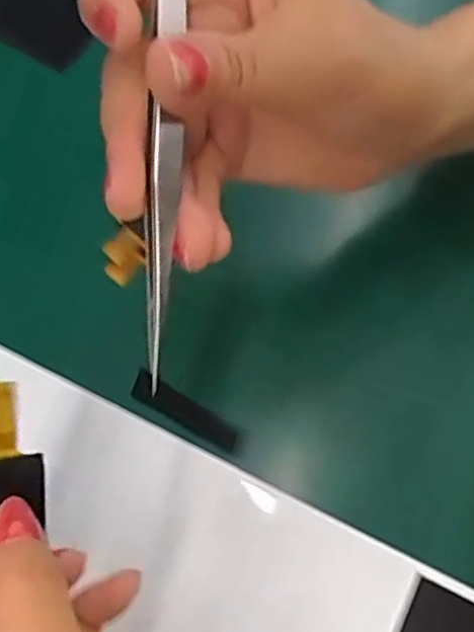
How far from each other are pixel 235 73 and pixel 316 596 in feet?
0.59

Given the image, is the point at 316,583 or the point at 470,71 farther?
the point at 316,583

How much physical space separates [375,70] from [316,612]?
18.1 centimetres

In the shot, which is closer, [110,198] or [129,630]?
[110,198]

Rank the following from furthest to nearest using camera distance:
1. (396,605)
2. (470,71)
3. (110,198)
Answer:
(396,605), (470,71), (110,198)

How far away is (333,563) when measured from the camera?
0.26 meters

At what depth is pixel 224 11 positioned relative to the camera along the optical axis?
0.19 m

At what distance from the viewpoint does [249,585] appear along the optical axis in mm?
256

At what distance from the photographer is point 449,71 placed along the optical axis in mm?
213

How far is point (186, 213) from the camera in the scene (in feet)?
0.59

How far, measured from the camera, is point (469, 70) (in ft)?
0.73

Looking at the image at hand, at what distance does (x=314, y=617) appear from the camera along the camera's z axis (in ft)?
0.82

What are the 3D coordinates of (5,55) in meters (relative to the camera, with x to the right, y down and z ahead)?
(-0.116, -0.130, 0.348)

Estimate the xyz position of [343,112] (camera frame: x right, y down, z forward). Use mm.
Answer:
(30, -57, 201)

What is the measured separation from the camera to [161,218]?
17.6 centimetres

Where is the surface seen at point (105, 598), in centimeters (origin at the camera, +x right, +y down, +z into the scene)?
(-3.5, 7.6, 18.9)

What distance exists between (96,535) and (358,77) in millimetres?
187

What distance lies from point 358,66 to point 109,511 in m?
0.18

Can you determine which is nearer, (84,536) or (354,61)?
(354,61)

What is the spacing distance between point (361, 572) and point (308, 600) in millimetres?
21

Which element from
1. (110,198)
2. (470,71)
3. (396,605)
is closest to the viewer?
(110,198)

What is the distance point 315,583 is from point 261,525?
2.7 cm

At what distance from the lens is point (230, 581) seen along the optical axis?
0.26 m
